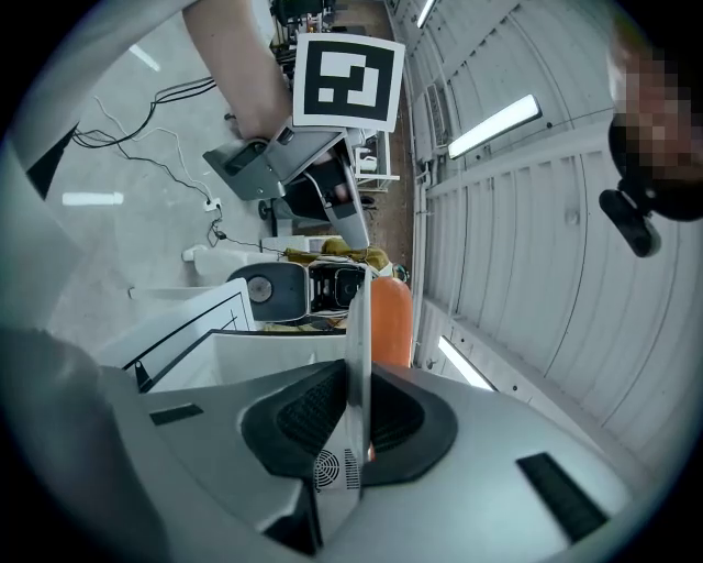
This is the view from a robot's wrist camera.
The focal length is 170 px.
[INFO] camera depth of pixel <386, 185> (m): 2.44
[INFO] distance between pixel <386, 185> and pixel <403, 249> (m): 1.15
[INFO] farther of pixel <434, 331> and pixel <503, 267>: pixel <434, 331>
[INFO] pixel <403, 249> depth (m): 2.92
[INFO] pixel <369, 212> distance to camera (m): 2.64
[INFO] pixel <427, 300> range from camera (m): 2.76
